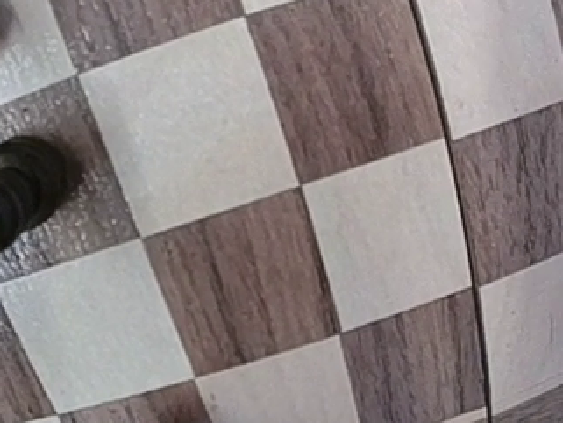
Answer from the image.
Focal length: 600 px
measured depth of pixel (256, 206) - 4.2 in
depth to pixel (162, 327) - 4.3 in
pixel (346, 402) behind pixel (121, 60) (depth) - 1.0 in
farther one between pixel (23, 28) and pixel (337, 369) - pixel (337, 369)
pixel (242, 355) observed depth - 4.5 in
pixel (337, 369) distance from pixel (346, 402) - 0.3 in
